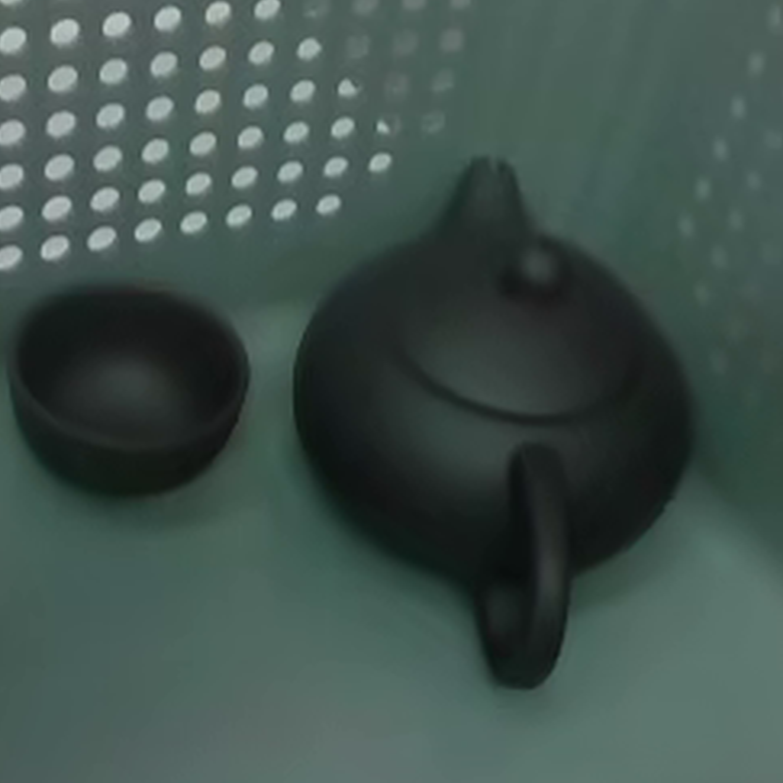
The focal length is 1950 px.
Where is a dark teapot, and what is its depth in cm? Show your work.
Position in the image: (488, 394)
Endpoints: (364, 266), (622, 550)
Span in the image = √((622 - 364)² + (550 - 266)²) = 384 px
Physical span ≈ 8.3 cm
Distance from the camera = focal length × physical span / span in the image = 1950 × 8.3 / 384 = 42.1 cm
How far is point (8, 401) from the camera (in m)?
0.423
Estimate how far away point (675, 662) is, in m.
0.415
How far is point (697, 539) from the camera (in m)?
0.439
